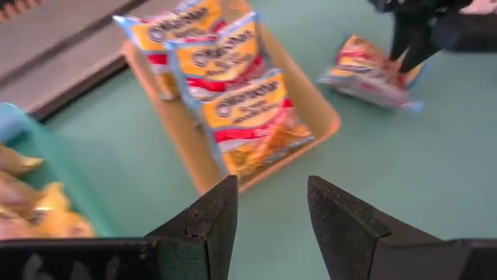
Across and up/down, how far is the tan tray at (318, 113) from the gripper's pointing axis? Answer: right 7.8 cm; down 2.2 cm
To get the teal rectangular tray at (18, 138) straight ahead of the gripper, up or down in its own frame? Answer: down
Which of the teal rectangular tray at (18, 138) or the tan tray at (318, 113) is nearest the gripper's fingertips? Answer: tan tray
